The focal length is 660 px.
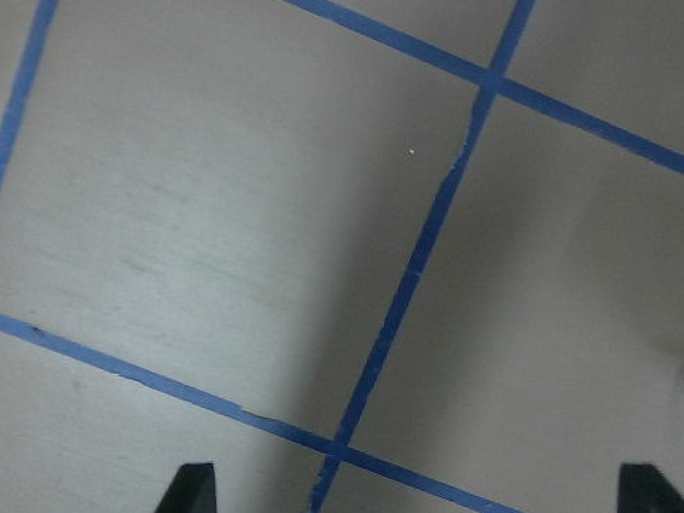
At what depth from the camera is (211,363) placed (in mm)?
428

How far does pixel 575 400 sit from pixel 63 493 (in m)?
0.34

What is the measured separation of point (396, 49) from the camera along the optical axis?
383 millimetres

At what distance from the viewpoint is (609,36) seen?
1.236 feet

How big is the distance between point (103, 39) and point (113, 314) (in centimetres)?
16.9

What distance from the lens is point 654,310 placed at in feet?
1.34

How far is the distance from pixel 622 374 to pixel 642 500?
1.022ft

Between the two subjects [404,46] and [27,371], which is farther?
[27,371]

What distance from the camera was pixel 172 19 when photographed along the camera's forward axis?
0.39 m

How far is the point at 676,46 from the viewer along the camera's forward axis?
1.235 ft

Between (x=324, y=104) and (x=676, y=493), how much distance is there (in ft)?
1.01

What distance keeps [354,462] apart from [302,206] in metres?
0.17

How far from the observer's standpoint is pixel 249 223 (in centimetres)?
40.8

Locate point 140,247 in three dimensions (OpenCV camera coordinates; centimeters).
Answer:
(-12.6, -0.5, 41.4)

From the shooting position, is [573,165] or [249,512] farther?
[249,512]

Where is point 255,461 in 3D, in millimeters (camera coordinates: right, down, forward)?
(-57, 135, 441)

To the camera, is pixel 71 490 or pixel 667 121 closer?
pixel 667 121

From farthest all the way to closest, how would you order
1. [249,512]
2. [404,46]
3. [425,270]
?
[249,512] → [425,270] → [404,46]

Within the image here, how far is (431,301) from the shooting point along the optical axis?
41.4 cm

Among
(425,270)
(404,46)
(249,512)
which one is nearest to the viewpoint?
(404,46)

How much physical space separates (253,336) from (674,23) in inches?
12.44

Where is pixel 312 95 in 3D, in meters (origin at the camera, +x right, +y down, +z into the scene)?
(-0.018, -0.096, 0.391)

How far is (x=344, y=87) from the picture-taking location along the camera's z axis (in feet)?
1.28
